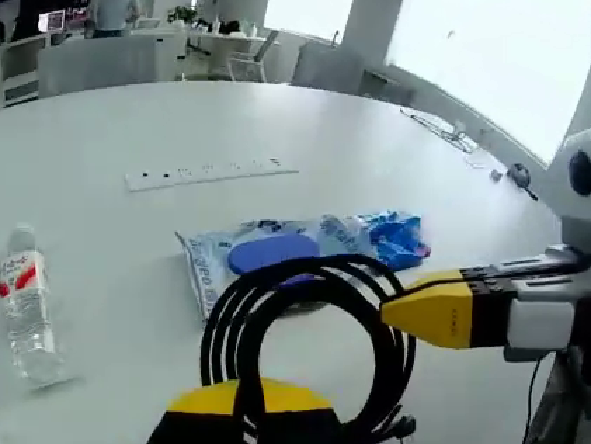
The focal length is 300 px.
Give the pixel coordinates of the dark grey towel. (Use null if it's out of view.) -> null
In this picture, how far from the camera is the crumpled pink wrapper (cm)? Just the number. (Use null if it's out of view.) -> null
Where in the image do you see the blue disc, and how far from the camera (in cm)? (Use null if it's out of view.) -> (263, 256), 32.5 cm
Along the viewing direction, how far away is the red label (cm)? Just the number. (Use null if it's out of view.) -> 16.7
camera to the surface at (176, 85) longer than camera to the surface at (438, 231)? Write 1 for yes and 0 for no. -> 1
